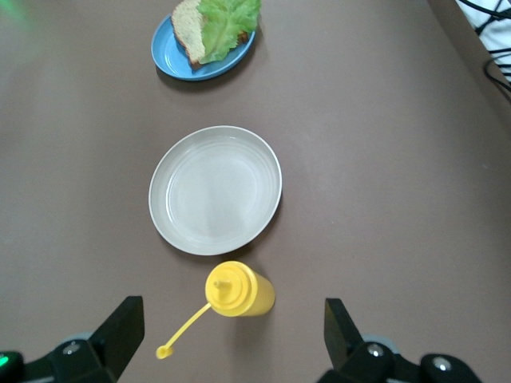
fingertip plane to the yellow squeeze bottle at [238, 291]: 8.9 centimetres
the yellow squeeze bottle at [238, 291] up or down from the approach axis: down
